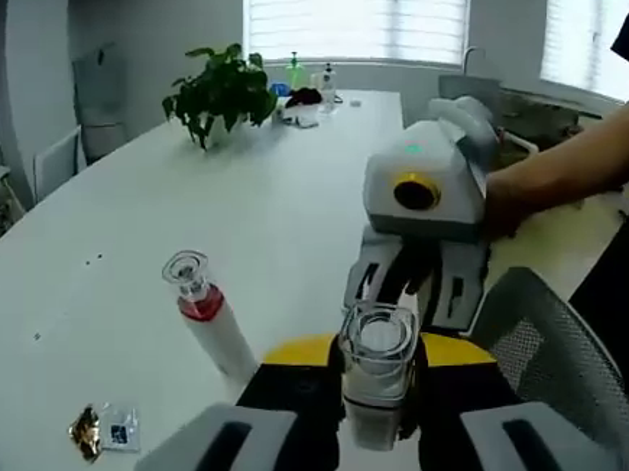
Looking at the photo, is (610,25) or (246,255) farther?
(610,25)

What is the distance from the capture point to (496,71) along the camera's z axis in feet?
5.87

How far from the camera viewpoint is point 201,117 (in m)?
0.89

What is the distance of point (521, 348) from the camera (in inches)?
8.10

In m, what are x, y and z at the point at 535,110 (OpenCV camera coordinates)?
(1.542, -0.867, 1.609)

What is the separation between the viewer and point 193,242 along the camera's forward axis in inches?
21.82

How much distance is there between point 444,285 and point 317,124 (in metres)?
1.05

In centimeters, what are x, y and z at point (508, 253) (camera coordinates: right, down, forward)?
(111.8, 13.6, 153.0)

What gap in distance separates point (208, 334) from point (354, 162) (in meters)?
0.64

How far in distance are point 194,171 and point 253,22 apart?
6.337 ft

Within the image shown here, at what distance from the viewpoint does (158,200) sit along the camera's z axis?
0.70 meters

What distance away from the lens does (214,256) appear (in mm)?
516

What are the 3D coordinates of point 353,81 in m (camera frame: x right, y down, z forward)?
(0.265, -1.169, 2.110)

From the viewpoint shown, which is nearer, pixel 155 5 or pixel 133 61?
pixel 155 5

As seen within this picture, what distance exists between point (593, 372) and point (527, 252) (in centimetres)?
173.8

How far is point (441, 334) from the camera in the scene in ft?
0.52

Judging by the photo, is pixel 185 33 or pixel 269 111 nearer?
pixel 269 111

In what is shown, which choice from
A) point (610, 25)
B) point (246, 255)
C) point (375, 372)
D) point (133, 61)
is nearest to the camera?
point (375, 372)

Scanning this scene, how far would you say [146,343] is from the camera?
0.37 meters

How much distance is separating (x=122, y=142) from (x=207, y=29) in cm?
159.6

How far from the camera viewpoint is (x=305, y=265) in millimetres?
485

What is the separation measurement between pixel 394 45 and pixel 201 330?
92.53 inches

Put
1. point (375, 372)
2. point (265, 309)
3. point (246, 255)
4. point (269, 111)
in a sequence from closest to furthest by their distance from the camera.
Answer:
point (375, 372) < point (265, 309) < point (246, 255) < point (269, 111)
